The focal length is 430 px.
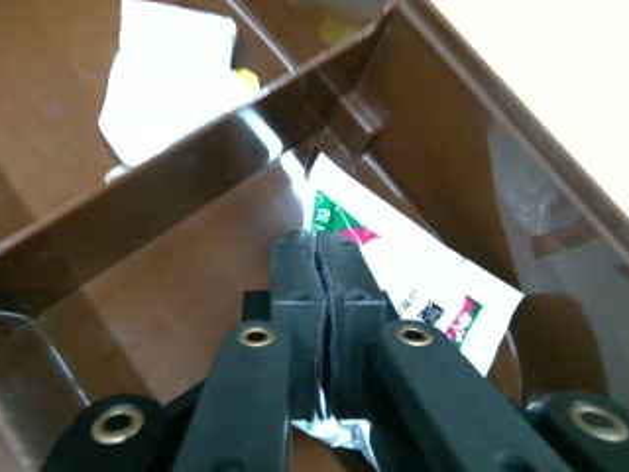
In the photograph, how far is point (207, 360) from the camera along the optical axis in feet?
0.420

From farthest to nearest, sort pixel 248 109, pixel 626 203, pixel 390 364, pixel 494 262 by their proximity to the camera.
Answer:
pixel 626 203, pixel 494 262, pixel 248 109, pixel 390 364

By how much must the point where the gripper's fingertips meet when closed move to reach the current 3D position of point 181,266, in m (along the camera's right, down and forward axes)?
(-0.041, 0.001, 0.021)

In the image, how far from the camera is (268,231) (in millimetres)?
143

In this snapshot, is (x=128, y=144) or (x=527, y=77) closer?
(x=128, y=144)

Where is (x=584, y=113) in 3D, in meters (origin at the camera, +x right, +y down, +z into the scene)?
(0.115, -0.053, 0.193)

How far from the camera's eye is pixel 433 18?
10.9cm

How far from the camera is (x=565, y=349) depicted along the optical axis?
0.441 ft

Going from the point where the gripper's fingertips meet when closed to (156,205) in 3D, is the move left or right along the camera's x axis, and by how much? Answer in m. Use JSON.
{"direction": "left", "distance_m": 0.041}

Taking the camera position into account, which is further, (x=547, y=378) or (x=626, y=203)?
(x=626, y=203)

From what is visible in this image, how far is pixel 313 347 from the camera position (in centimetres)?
7.8

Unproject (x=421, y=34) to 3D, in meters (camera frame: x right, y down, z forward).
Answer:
(0.027, -0.051, 0.111)

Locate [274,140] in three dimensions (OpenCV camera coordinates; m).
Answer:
(-0.013, -0.030, 0.133)

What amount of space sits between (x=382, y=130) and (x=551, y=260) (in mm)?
63

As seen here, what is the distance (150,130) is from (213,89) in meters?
0.026

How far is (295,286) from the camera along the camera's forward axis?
0.082m

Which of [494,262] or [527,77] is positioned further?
[527,77]

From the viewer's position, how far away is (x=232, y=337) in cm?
6.9

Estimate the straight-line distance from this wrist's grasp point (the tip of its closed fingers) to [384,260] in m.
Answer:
0.023

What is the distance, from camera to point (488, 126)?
0.113m

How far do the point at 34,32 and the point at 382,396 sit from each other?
165 millimetres

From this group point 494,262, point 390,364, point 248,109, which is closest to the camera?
point 390,364

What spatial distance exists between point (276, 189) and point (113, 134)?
0.058 meters

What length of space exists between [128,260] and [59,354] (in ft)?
0.110

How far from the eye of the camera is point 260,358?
2.51 inches

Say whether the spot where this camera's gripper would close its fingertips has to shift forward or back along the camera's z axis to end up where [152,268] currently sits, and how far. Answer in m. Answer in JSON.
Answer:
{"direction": "forward", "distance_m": 0.018}

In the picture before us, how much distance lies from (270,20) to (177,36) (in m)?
0.035
